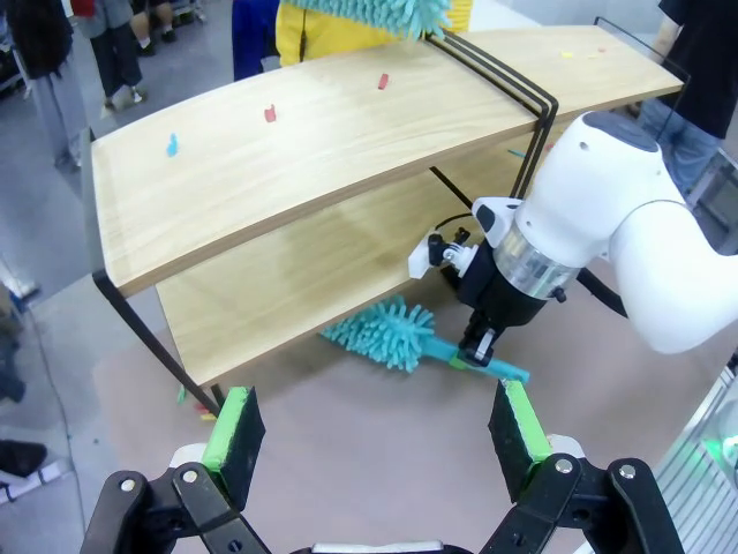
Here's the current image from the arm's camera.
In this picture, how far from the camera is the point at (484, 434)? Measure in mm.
Approx. 536 mm.
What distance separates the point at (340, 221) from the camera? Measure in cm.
Approx. 53.4 cm.
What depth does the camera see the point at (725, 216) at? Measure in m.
Approx. 1.589 m.
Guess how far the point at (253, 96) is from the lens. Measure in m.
Approx. 0.381 m.
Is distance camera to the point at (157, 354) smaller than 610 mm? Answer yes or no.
Yes.
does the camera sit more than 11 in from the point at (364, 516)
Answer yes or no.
Yes.
